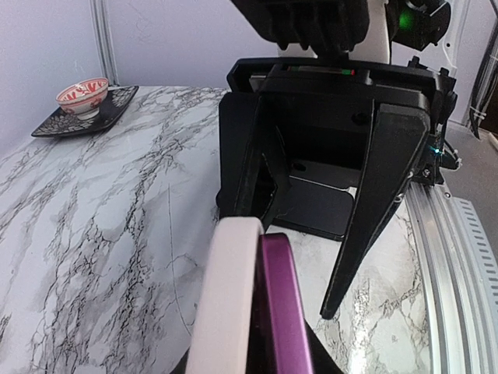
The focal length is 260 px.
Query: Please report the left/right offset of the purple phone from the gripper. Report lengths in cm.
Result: Approximately 0.6 cm to the right.
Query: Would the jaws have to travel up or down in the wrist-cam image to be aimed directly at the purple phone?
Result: It has to go up to point at the purple phone.
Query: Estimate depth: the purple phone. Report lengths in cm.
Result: 6.3 cm, roughly.
